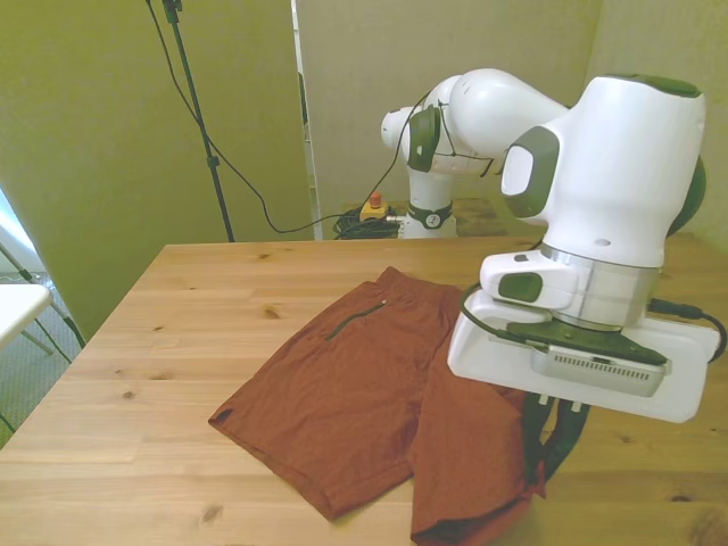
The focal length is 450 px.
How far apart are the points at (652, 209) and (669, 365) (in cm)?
13.1
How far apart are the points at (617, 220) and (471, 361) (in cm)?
15.6
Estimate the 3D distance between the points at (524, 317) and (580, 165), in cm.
12.2
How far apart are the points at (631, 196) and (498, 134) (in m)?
0.300
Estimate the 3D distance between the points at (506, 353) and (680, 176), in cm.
17.8
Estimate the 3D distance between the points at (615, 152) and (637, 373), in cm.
17.5
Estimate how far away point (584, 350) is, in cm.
36.4
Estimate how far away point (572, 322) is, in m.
0.348
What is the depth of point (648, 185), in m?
0.304
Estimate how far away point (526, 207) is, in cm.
39.2
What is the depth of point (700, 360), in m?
0.345
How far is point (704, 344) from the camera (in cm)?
34.3
